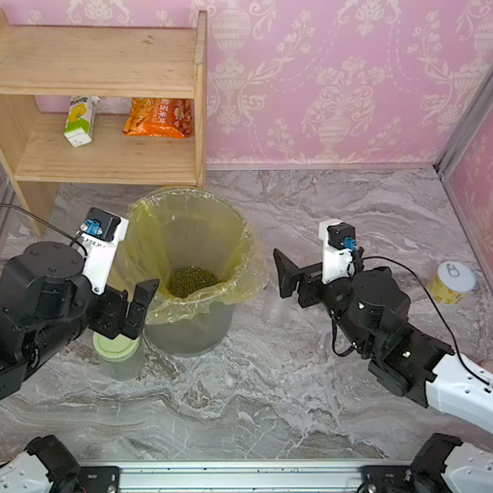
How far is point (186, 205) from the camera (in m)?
0.831
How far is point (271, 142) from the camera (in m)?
1.198
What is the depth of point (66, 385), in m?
0.869
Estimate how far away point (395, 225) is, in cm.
110.9
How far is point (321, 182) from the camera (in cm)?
120.1
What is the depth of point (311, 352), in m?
0.909
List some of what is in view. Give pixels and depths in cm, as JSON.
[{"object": "wooden two-tier shelf", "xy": [30, 146], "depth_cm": 97.9}, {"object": "green white carton box", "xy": [79, 129], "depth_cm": 94.2}]
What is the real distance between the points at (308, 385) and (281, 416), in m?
0.080
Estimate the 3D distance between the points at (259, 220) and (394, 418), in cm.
50.4
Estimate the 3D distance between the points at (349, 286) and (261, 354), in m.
0.311
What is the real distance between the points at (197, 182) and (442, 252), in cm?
60.7
